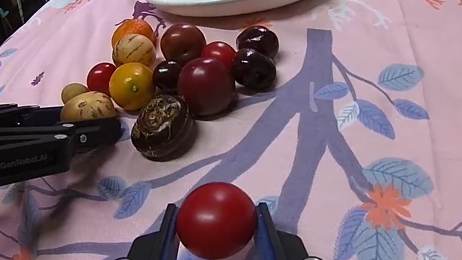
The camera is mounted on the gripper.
to get centred horizontally in the frame, the pale yellow fruit at (87, 106) needs to go right.
The red tomato at (216, 220) is the target; the vertical direction the pale yellow fruit at (87, 106) needs to travel in the image is down.
If the red tomato at (216, 220) were picked up and set down at the pale yellow fruit at (87, 106), it would have traveled across the image to the left.
In terms of distance from the viewer, the red tomato at (216, 220) is, compared with the pale yellow fruit at (87, 106), closer.
